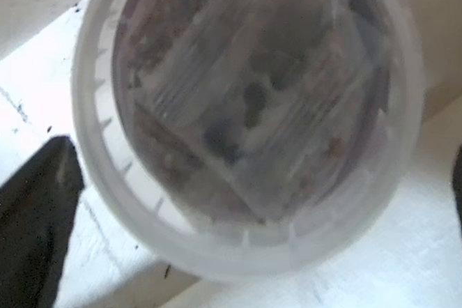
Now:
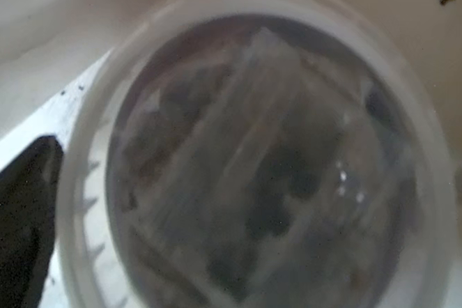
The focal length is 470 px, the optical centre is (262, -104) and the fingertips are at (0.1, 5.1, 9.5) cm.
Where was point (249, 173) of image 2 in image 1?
[243, 57]
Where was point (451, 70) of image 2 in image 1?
out of view
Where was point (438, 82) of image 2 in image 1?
[426, 3]
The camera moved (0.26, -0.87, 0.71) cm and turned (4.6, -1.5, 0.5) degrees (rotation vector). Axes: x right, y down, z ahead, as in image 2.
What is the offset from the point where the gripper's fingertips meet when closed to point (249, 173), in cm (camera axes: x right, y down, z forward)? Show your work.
In image 1: (243, 57)
Lens distortion: small, but non-square pixels can throw off triangulation
Depth: about 8.2 cm
Right of the camera: about -0.2 cm
Down from the camera: about 4.5 cm
From the fingertips = (right, down, depth) - fingertips = (-0.2, 4.5, 8.2) - (0.1, 5.1, 9.5) = (-0.3, -0.6, -1.3) cm
Between the fingers? maybe
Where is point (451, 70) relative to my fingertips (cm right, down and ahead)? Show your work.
In image 1: out of view, so can't triangulate
Depth: about 14.0 cm
Right of the camera: about 5.6 cm
Down from the camera: about 4.9 cm
From the fingertips = (right, down, depth) - fingertips = (5.6, 4.9, 14.0) - (0.1, 5.1, 9.5) = (5.5, -0.2, 4.5) cm
Between the fingers? no
